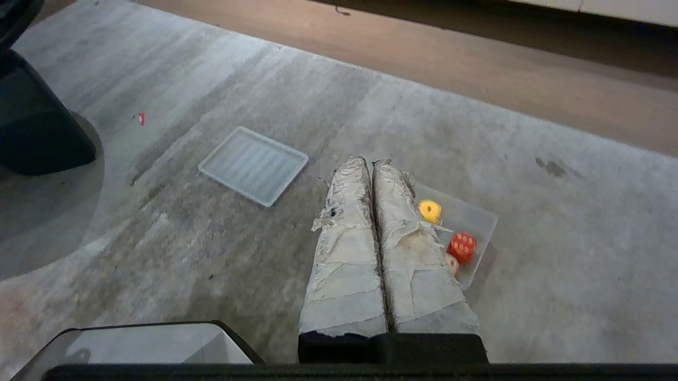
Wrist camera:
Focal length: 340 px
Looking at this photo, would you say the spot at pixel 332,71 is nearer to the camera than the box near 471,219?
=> No
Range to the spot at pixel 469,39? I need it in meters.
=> 1.153 meters
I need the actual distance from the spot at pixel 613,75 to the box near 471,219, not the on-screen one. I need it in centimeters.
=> 69.7 centimeters
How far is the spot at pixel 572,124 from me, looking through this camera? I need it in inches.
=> 35.6 inches
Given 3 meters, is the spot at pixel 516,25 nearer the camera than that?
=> Yes
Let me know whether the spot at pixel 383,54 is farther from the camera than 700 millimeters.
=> Yes
